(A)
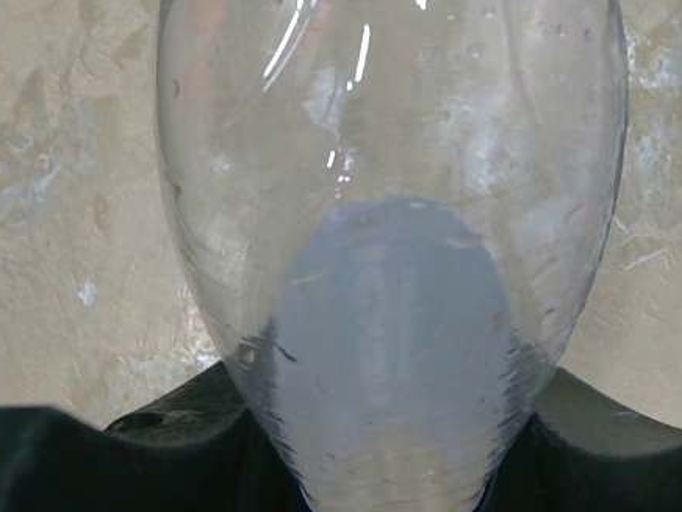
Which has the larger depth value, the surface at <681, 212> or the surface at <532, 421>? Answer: surface at <681, 212>
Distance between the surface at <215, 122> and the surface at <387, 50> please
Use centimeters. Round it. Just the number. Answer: 7
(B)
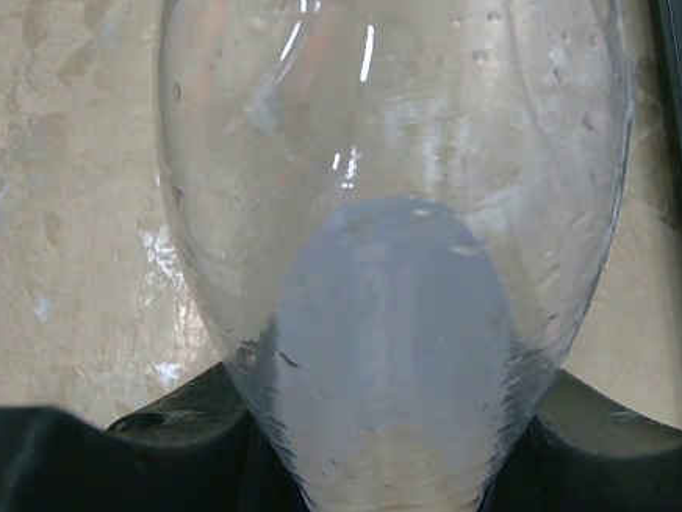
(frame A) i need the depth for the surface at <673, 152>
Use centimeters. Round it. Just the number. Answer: 23
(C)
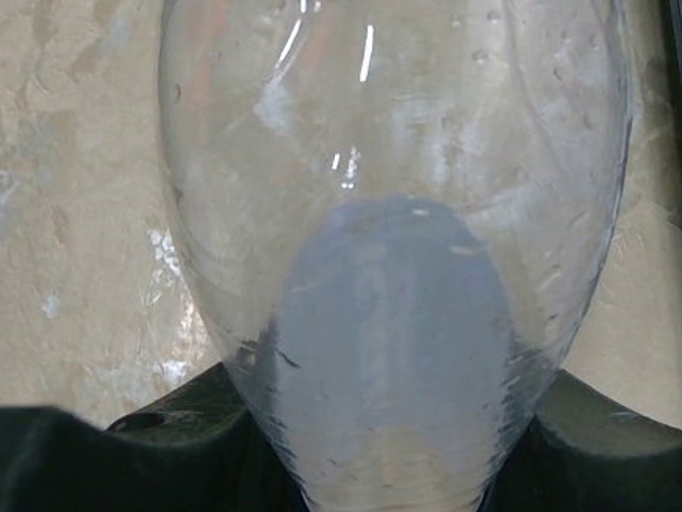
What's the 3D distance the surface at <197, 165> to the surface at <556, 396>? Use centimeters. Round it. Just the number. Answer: 19
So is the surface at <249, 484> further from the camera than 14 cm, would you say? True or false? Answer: False
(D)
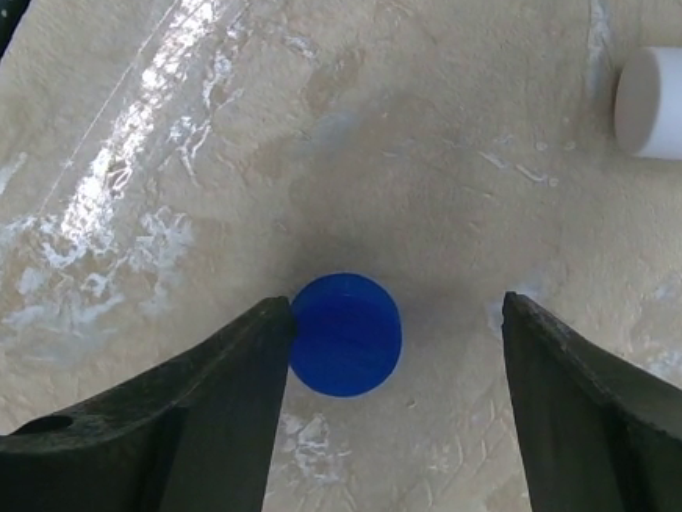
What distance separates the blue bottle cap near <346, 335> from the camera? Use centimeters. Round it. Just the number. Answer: 15
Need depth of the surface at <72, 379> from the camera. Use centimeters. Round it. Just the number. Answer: 17
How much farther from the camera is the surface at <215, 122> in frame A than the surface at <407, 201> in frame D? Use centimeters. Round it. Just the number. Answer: 9
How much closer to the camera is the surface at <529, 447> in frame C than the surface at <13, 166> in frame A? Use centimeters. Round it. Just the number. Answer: 18
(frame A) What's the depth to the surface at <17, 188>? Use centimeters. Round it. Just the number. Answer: 25
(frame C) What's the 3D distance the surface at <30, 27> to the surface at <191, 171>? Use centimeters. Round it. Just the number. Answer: 9
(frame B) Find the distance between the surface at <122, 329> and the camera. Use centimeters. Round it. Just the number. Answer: 25
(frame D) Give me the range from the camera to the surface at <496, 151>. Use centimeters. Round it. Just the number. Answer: 15
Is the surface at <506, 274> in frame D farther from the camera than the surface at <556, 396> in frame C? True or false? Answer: True
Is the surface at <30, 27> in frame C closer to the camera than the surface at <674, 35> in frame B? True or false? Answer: False
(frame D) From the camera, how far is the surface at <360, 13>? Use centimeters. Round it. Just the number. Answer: 14
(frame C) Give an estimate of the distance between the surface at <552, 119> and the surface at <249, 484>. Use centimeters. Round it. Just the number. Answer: 21
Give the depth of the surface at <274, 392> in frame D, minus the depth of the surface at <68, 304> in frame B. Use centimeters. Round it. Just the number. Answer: -11
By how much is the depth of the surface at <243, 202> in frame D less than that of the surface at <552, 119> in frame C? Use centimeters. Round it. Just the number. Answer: 8
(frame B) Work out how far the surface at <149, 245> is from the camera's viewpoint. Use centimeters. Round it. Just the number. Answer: 25
